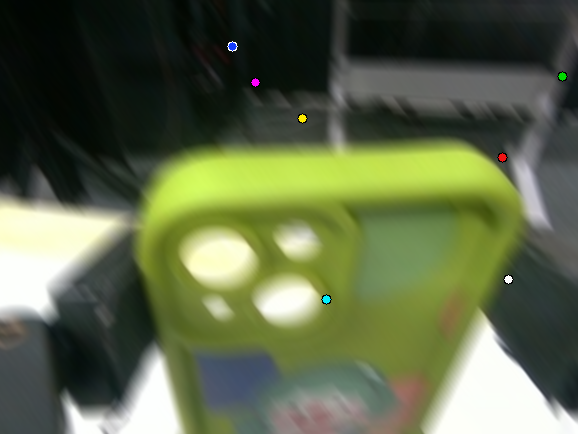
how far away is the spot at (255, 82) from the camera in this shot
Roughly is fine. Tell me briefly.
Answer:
I'd say 216 cm.
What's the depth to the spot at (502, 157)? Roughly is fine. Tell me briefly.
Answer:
About 165 cm.
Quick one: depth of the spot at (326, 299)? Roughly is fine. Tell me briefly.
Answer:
8 cm.
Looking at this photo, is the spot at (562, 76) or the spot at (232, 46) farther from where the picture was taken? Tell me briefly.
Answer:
My answer is the spot at (232, 46).
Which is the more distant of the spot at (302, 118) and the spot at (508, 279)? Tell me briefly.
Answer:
That would be the spot at (302, 118).
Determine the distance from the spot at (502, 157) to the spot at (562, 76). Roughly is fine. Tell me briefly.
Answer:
It comes to 41 cm.
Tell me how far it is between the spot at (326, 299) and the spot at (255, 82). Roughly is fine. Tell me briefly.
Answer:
My estimate is 223 cm.
